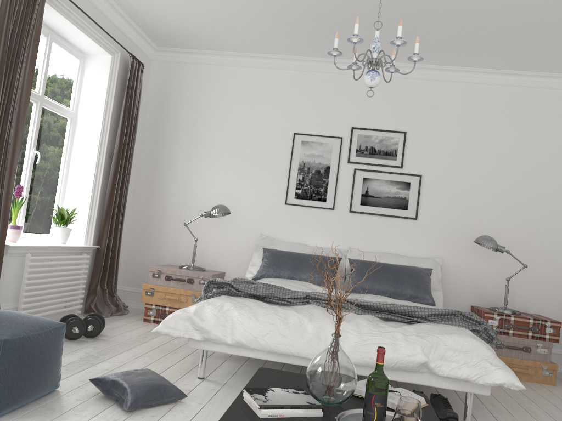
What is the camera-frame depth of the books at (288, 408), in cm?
188.6
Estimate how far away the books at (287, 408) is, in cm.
188.6
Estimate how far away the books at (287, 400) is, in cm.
189.4
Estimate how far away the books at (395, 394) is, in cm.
217.8
